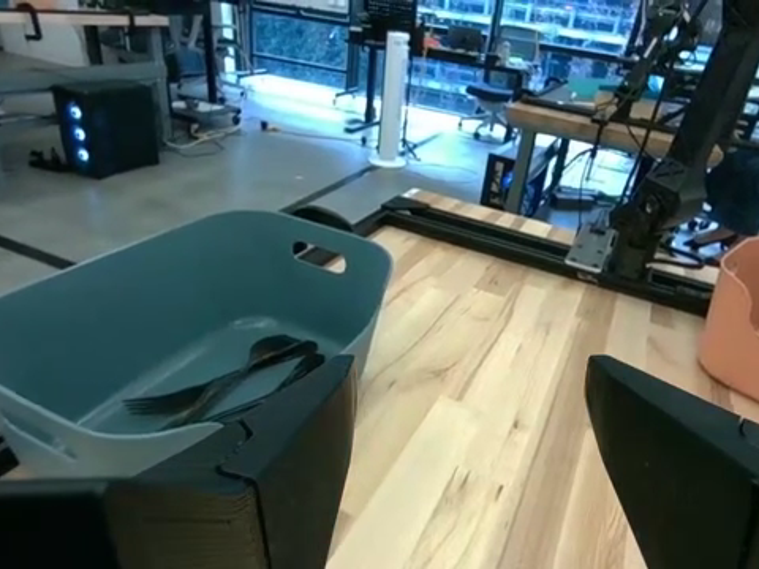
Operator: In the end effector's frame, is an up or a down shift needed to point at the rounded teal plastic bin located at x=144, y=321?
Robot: For pointing at the rounded teal plastic bin located at x=144, y=321, the required vertical shift in the end effector's frame is down.
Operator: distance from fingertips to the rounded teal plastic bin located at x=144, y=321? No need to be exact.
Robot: About 39 cm from the rounded teal plastic bin located at x=144, y=321.
